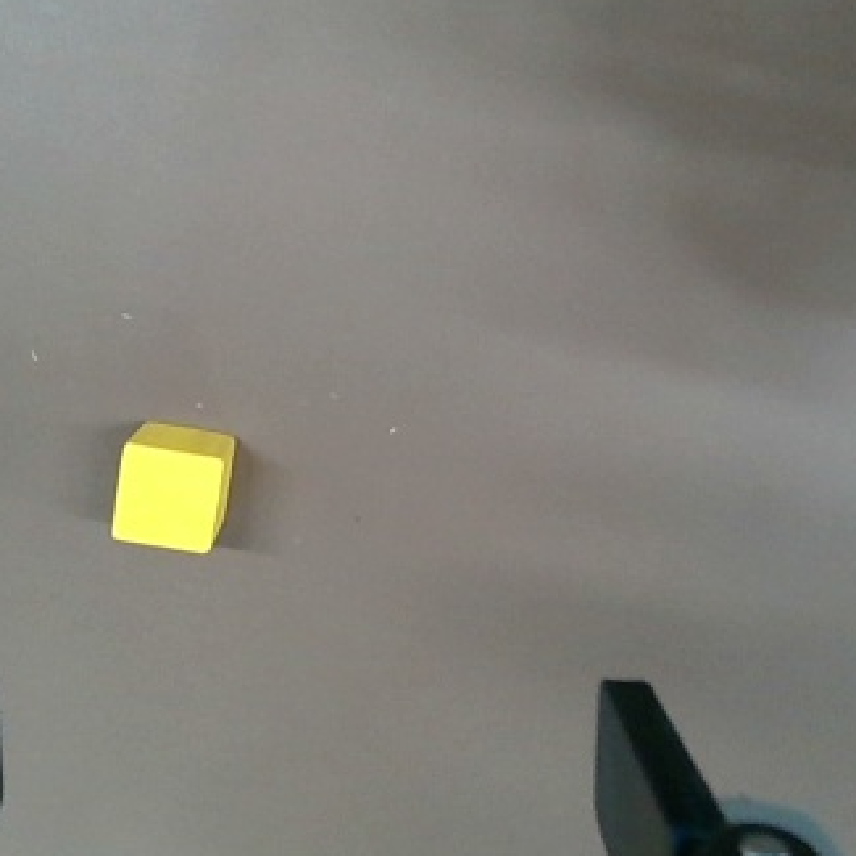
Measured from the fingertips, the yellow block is 34 centimeters away.
